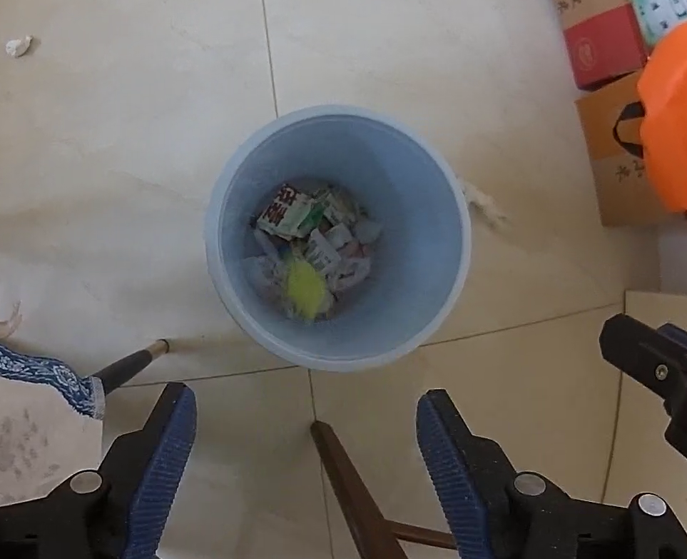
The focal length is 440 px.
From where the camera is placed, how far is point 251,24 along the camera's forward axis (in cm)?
60.6

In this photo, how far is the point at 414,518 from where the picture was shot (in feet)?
2.273

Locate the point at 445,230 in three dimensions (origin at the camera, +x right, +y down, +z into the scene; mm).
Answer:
(102, -49, 434)

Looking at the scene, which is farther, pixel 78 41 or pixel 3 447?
pixel 78 41

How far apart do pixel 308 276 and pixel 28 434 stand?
434 mm

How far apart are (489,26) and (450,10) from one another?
0.263 ft

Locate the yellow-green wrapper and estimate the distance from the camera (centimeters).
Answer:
(306, 287), 57.4 centimeters

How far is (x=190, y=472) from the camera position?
616 millimetres

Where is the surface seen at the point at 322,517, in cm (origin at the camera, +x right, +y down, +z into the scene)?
(-2.7, 39.4, 65.9)

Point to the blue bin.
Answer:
(338, 239)

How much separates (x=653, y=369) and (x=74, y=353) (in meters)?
0.688

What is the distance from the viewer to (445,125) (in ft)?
2.206

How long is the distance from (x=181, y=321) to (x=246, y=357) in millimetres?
108

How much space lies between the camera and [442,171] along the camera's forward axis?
398mm

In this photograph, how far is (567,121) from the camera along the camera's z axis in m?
0.724

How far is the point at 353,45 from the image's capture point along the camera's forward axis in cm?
63.9

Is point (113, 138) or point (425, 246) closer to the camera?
point (425, 246)

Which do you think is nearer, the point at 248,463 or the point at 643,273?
the point at 248,463

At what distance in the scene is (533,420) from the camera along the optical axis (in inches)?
28.78
